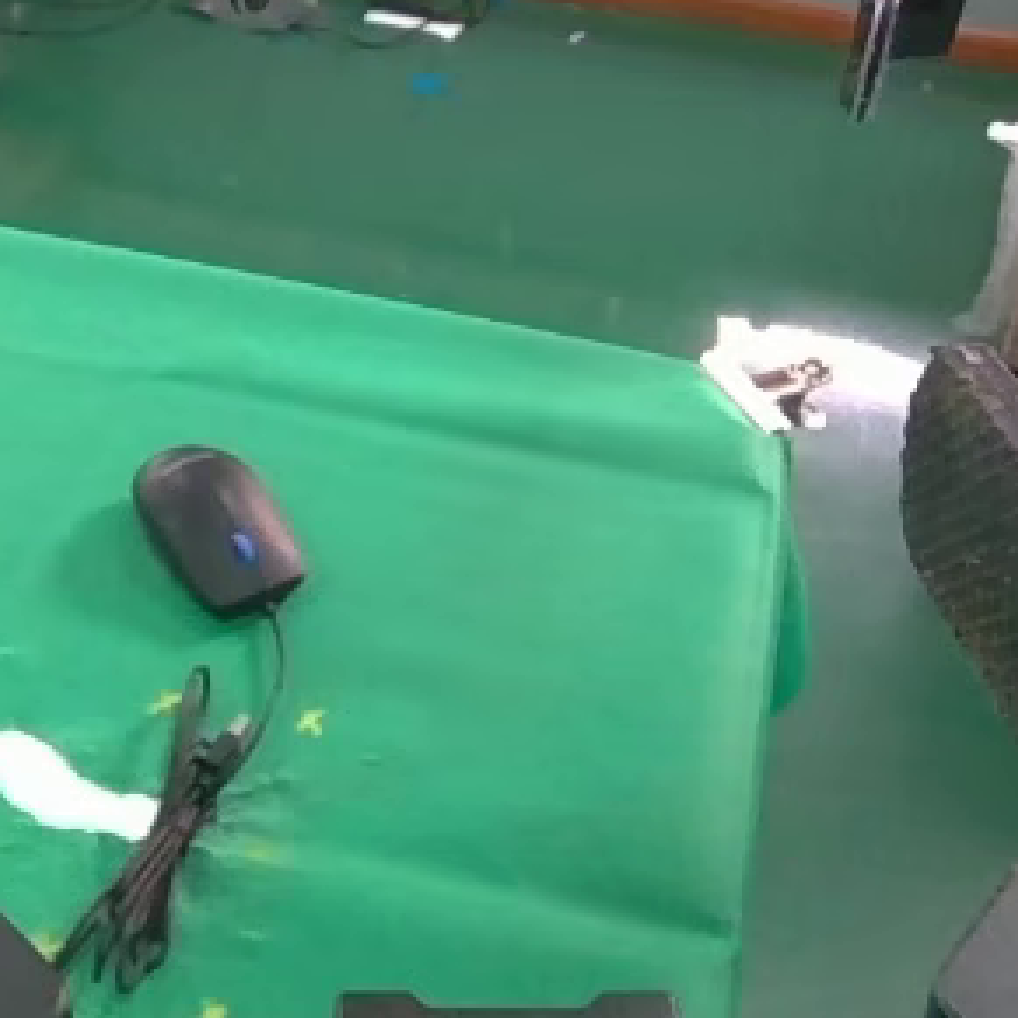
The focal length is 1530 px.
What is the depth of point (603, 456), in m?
0.796
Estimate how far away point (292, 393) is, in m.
0.832
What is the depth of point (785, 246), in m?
2.459
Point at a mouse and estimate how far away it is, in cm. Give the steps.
Position in the image: (225, 540)
Opposite edges: (170, 561), (272, 493)
Apparent size = √((272 − 170)² + (561 − 493)²) = 123 px
True size ≈ 5.7 cm
Distance from the camera = focal length × true size ÷ apparent size = 1530 × 5.7 ÷ 123 = 70.9 cm
